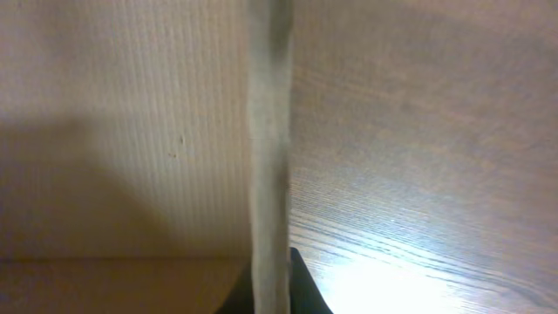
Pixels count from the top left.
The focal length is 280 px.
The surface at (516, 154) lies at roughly 12 inches from the camera.
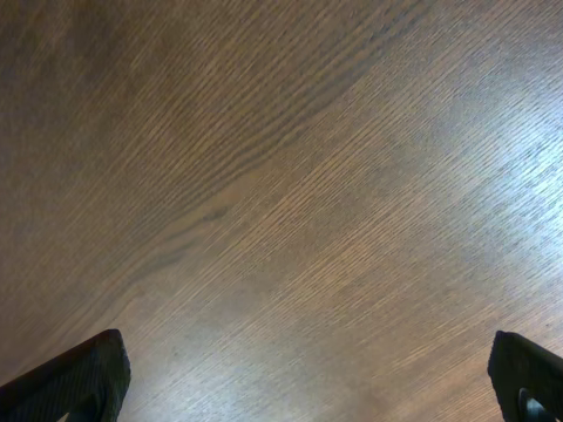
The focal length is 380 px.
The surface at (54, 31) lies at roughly 9 inches from the camera.
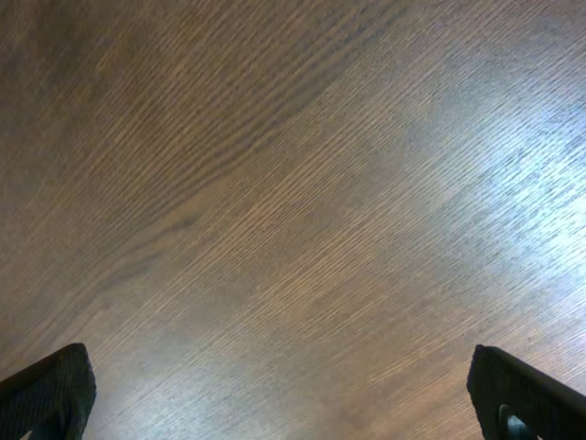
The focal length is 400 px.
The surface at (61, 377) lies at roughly 3 inches from the camera.
